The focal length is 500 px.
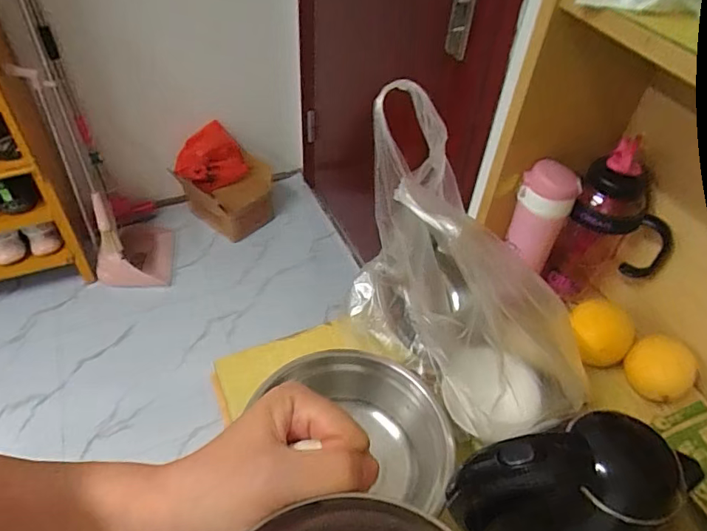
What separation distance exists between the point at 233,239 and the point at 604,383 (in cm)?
159.4

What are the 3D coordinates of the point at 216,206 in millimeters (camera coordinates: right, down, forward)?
(-529, -226, 1920)

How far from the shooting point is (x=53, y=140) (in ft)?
5.108

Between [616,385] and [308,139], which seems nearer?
[616,385]

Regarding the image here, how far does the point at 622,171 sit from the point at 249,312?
136.4 centimetres

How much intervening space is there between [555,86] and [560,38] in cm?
5.9

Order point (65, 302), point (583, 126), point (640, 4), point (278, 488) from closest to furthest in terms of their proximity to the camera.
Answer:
point (278, 488) → point (640, 4) → point (583, 126) → point (65, 302)

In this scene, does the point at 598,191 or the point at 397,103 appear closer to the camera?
the point at 397,103

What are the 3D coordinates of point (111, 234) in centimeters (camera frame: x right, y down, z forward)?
(-84.4, -10.9, 173.9)

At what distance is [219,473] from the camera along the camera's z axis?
227 mm

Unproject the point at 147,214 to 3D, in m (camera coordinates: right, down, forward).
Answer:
(-0.833, -0.205, 2.018)

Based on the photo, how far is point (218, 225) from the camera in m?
2.000

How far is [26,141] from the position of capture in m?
1.492

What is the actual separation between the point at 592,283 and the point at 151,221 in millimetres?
1725

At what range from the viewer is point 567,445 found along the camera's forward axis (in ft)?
1.348

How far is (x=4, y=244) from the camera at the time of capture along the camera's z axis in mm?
1645

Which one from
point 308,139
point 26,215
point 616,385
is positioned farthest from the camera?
point 308,139

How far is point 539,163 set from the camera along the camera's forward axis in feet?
2.119

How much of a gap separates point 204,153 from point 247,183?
0.628 ft

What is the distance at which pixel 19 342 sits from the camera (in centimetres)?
170.2

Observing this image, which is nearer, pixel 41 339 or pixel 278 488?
pixel 278 488

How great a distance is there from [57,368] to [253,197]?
901 mm

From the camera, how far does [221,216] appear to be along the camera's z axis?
1.953 metres
